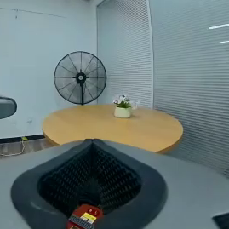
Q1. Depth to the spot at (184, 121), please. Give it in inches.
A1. Approx. 45.5 inches

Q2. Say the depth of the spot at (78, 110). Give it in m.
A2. Approx. 1.178 meters

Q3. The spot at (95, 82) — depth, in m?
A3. Approx. 1.965 meters

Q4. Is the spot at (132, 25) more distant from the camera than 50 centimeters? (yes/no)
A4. Yes

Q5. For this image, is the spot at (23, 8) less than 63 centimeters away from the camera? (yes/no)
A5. No

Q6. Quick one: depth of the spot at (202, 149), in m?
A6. Approx. 1.072 meters

